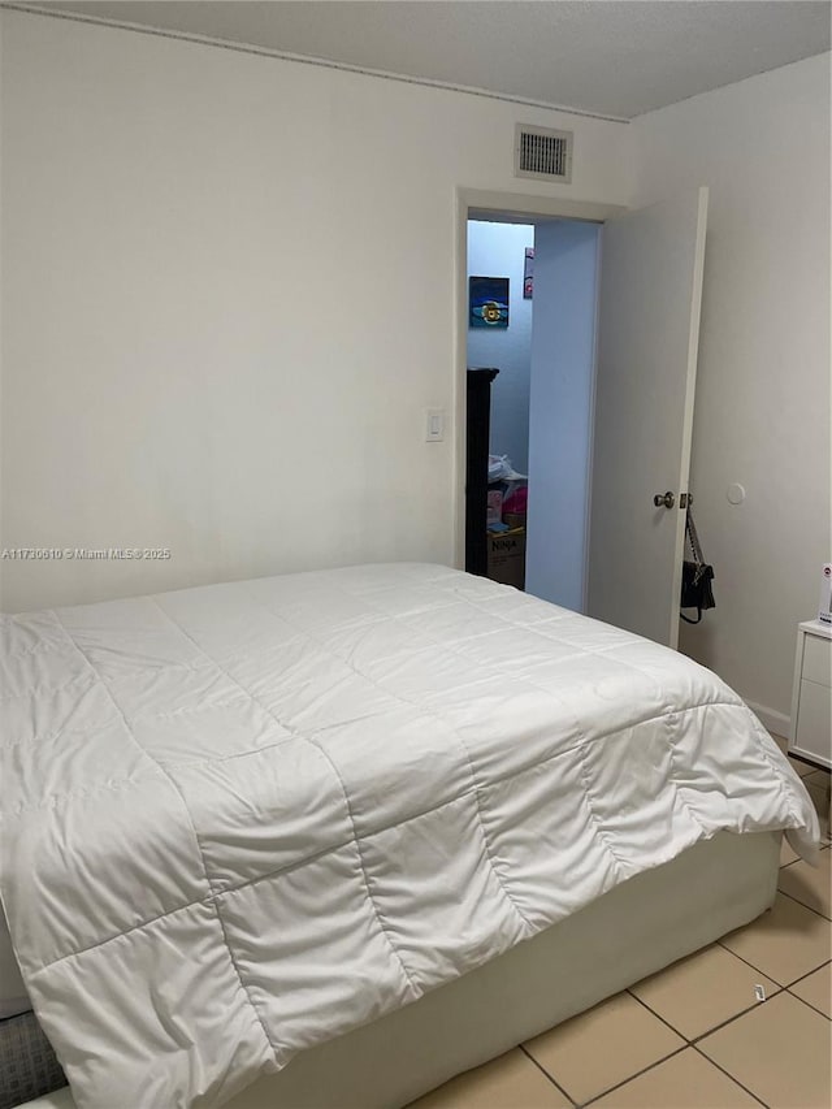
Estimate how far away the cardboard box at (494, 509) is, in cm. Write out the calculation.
Edge pixels: (494, 489), (492, 528)
Actual span ≈ 23.5 cm
Span in the image = √((494 - 492)² + (528 - 489)²) = 39 px
Focal length ≈ 830 px
Distance from the camera = focal length × actual span / span in the image = 830 × 23.5 / 39 = 500.1 cm
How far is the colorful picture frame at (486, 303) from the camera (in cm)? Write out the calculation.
Edge pixels: (488, 276), (488, 329)
Actual span ≈ 32.3 cm
Span in the image = 329 - 276 = 53 px
Distance from the camera = focal length × actual span / span in the image = 830 × 32.3 / 53 = 505.8 cm
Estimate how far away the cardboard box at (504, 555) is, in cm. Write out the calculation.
Edge pixels: (521, 528), (520, 590)
Actual span ≈ 37.0 cm
Span in the image = √((521 - 520)² + (590 - 528)²) = 62 px
Distance from the camera = focal length × actual span / span in the image = 830 × 37.0 / 62 = 495.3 cm
